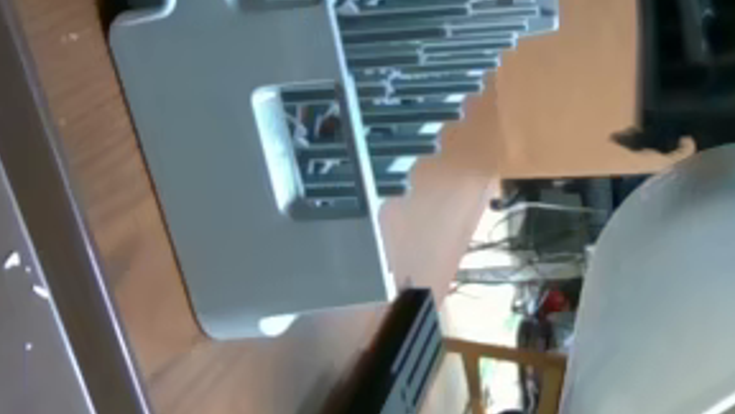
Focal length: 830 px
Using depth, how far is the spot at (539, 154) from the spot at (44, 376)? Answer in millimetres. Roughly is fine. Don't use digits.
Seven hundred thirty-seven millimetres.
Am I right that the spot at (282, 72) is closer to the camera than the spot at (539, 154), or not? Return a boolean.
True
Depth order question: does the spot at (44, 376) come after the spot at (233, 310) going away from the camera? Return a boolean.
False
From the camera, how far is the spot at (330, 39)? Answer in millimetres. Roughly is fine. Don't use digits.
Three hundred forty-four millimetres.
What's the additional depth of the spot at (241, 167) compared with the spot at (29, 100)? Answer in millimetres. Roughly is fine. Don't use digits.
Sixty-two millimetres.
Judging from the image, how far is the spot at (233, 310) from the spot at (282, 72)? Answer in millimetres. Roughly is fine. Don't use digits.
One hundred twenty-eight millimetres.
